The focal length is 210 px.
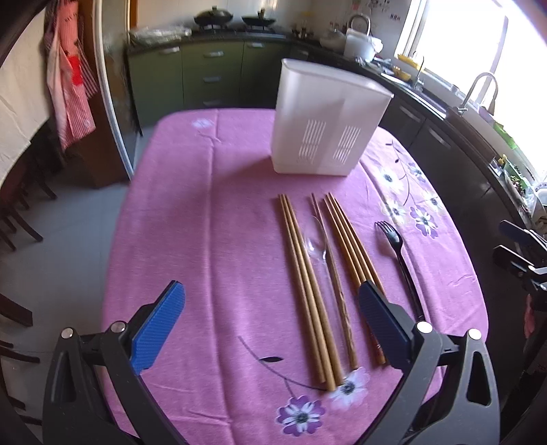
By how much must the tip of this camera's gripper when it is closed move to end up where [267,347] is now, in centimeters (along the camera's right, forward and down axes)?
(-0.3, 4.7, 8.3)

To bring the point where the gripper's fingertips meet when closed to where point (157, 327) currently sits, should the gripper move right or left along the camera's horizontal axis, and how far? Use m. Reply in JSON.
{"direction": "left", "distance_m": 0.050}

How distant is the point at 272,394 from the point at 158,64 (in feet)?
5.75

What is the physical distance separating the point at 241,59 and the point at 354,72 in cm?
89.5

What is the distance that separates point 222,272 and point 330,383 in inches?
6.42

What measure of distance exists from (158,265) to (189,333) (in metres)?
0.08

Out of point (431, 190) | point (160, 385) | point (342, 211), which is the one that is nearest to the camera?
point (160, 385)

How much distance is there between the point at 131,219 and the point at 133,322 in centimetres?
21.1

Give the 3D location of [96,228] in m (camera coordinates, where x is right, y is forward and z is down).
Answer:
(-1.032, 0.928, 0.024)

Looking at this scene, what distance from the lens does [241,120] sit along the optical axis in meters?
0.39

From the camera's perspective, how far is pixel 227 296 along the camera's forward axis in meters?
0.20

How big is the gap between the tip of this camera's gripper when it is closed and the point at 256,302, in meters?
0.09

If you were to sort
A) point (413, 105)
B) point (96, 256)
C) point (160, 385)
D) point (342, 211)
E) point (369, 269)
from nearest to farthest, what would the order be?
point (160, 385) → point (369, 269) → point (342, 211) → point (413, 105) → point (96, 256)

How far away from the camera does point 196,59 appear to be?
1.11 m

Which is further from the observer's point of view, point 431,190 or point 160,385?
point 431,190

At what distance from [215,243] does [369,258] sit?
19.1cm

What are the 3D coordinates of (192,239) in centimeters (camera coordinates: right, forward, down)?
(-9.1, 23.2, 1.7)

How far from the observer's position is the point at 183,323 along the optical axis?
17.8 cm

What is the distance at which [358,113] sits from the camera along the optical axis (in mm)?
224

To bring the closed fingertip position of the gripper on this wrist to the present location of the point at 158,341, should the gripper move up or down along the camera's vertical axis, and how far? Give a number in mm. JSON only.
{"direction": "down", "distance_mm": 18}

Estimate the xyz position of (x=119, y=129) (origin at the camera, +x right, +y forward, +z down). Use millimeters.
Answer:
(-853, 870, -536)

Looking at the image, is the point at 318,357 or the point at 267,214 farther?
the point at 267,214

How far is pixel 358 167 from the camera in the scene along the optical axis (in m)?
0.36

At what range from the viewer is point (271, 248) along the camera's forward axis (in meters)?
0.24

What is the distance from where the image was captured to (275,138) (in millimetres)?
285

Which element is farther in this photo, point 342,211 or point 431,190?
point 431,190

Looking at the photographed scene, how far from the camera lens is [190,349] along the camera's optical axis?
0.541ft
